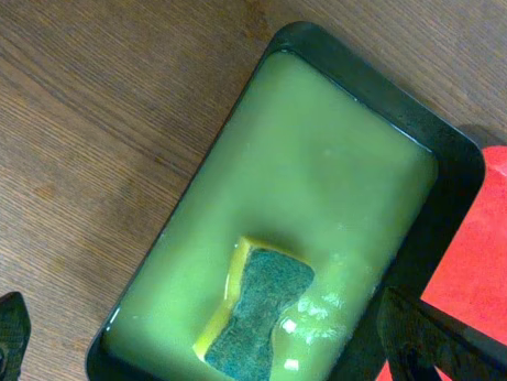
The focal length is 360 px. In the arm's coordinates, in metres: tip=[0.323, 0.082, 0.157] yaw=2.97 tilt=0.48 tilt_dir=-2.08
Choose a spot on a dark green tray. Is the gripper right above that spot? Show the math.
Dark green tray: at (301, 39)
Going straight down, the gripper lands at: (167, 229)
Gap right in the image ~ 0.090 m
Gap up in the image ~ 0.132 m
Image right, in the arm's axes = (cos(yaw), sin(yaw)) = (cos(2.97), sin(2.97)) = (-0.985, 0.171)
Image up, in the arm's axes = (-sin(yaw), cos(yaw)) = (-0.171, -0.985)
Move = gap right * image right + gap up * image up = 0.090 * (-0.985, 0.171) + 0.132 * (-0.171, -0.985) = (-0.111, -0.115) m
Target = tip + move = (0.323, 0.082) + (-0.111, -0.115) = (0.212, -0.033) m
Length of the move = sqrt((-0.111)**2 + (-0.115)**2) = 0.160 m
Lined up (within 0.02 m)? 0.160 >= 0.02, so no
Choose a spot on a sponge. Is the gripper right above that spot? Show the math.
Sponge: at (269, 278)
Going straight down, the gripper lands at: (167, 229)
Gap right in the image ~ 0.070 m
Gap up in the image ~ -0.033 m
Image right, in the arm's axes = (cos(yaw), sin(yaw)) = (cos(2.97), sin(2.97)) = (-0.985, 0.171)
Image up, in the arm's axes = (-sin(yaw), cos(yaw)) = (-0.171, -0.985)
Move = gap right * image right + gap up * image up = 0.070 * (-0.985, 0.171) + (-0.033) * (-0.171, -0.985) = (-0.063, 0.044) m
Target = tip + move = (0.323, 0.082) + (-0.063, 0.044) = (0.260, 0.126) m
Length of the move = sqrt((-0.063)**2 + 0.044**2) = 0.077 m
Lined up (within 0.02 m)? 0.077 >= 0.02, so no
